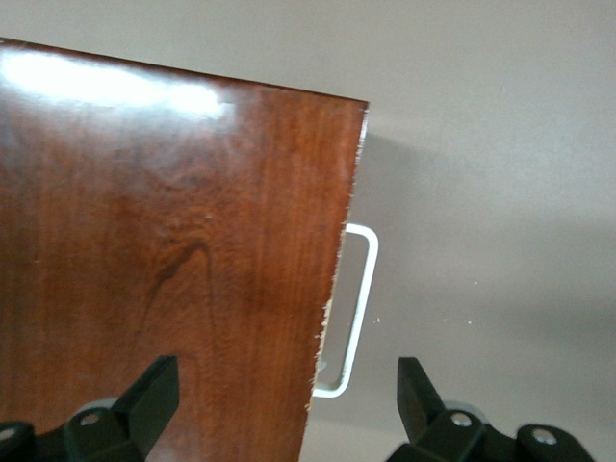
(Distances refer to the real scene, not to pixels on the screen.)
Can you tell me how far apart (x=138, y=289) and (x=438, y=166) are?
1.174ft

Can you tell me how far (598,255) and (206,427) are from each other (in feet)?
1.63

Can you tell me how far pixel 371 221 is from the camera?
0.47m

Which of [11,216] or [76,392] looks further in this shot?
[76,392]

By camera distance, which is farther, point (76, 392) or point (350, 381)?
point (350, 381)

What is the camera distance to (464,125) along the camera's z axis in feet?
1.46

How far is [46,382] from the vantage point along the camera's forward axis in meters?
0.30

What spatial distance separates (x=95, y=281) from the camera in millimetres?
277

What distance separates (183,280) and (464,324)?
1.244 feet

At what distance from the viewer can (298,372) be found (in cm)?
28.5

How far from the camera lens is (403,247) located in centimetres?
47.7

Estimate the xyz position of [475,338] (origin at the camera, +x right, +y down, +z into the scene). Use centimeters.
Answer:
(22.0, 13.8, 49.6)

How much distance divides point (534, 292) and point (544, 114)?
222 mm

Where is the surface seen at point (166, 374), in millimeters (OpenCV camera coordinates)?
(-54, 52, 137)

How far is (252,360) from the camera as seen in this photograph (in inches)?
11.21

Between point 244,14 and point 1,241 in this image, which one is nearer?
point 1,241

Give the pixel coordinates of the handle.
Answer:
(359, 298)

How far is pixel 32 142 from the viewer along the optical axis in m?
0.26
